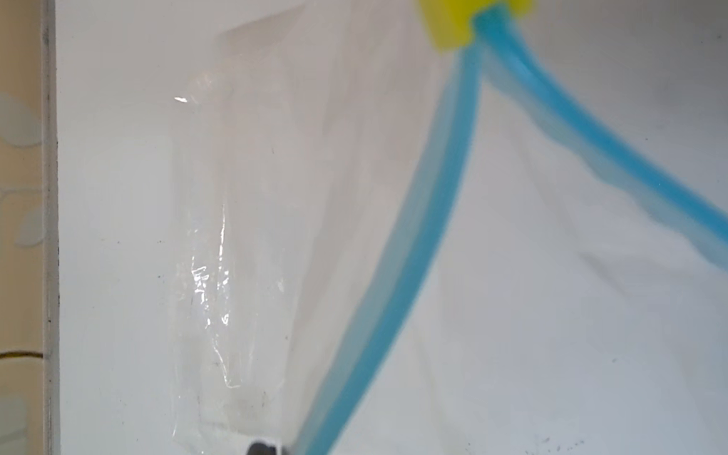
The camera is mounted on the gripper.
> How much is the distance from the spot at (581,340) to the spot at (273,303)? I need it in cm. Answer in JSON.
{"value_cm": 18.5}
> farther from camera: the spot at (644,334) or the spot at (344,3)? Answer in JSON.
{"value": "spot at (344,3)"}
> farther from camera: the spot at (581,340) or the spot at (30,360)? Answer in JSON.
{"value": "spot at (30,360)"}
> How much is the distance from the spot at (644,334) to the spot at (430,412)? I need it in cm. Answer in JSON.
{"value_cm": 11.8}
